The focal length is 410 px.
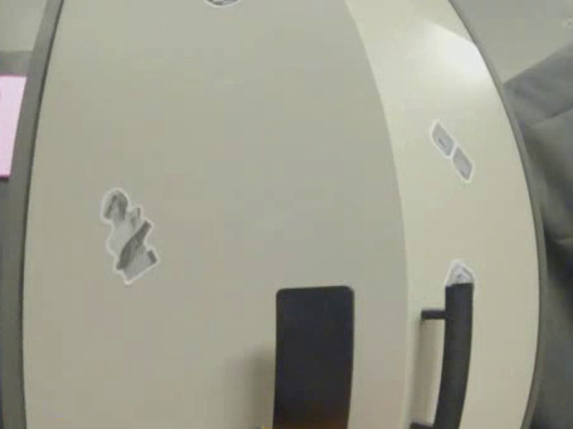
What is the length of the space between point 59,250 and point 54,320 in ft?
0.20

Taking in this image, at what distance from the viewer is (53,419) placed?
0.753 feet

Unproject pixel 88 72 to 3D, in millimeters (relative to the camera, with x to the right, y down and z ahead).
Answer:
(-164, -147, 301)

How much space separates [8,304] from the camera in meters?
0.26

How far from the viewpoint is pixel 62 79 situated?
1.006 ft

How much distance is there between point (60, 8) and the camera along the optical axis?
0.34 meters

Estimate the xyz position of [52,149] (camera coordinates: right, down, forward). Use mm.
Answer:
(-190, -65, 288)

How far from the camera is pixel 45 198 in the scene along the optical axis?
278 mm

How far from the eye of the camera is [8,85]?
2.748ft

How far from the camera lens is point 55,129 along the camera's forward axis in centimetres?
29.2

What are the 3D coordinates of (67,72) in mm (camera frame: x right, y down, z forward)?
(-190, -155, 307)

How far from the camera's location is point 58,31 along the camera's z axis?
327mm

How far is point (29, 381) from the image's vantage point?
0.790 ft
